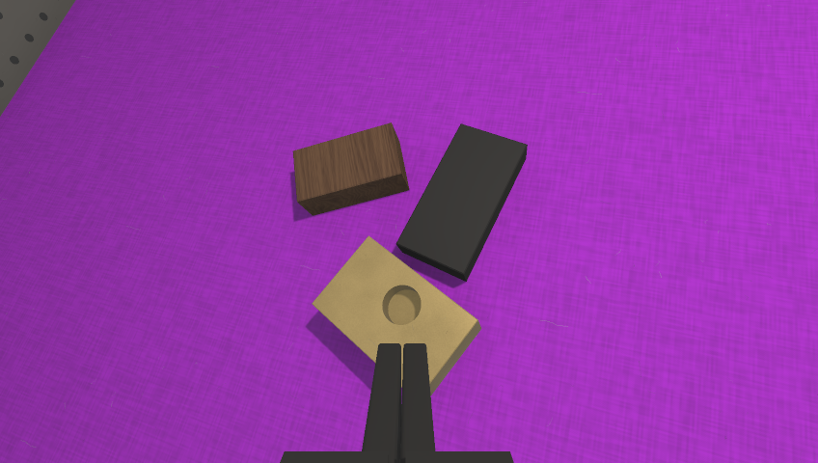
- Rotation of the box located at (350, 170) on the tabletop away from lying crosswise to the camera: 10°
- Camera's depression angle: 66°
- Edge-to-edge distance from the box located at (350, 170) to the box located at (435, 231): 2 centimeters
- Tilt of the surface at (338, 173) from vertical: 90°
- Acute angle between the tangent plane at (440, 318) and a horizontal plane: 0°
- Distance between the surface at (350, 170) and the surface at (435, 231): 8 centimeters
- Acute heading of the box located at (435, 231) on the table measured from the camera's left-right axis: 62°
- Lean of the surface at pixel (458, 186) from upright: 90°
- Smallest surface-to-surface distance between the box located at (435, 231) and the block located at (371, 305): 1 centimeter
